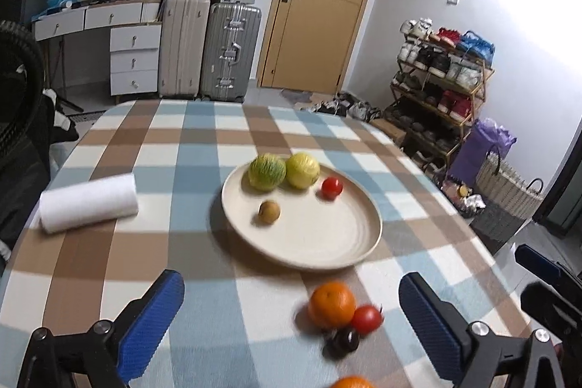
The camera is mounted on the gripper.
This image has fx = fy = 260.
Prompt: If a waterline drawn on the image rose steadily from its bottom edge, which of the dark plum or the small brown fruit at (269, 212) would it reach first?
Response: The dark plum.

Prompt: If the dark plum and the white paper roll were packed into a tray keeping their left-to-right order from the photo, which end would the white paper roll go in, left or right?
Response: Left.

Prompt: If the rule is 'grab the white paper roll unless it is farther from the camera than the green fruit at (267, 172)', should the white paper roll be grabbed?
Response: Yes.

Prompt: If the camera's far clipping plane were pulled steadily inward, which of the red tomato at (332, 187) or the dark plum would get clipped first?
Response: The red tomato.

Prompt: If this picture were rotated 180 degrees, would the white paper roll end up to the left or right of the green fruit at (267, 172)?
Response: Right.

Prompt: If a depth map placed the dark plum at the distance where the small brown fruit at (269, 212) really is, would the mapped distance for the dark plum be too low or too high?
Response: Too high.

